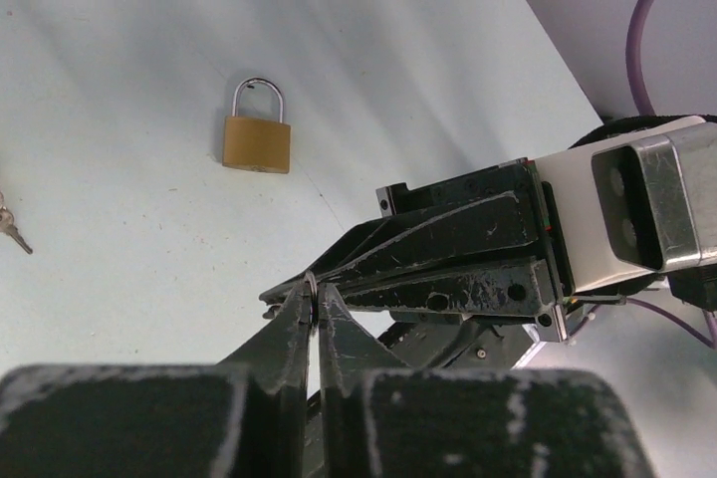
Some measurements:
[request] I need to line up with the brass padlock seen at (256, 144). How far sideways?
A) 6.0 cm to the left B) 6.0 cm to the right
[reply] A)
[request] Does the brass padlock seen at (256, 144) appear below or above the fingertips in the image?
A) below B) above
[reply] B)
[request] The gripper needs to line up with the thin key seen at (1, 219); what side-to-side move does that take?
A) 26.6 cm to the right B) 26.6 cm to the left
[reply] B)
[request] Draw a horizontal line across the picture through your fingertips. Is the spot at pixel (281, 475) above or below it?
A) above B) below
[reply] B)
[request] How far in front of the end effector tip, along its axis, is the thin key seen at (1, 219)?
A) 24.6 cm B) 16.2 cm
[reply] B)
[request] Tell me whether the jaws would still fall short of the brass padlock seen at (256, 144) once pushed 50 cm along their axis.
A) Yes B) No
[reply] B)
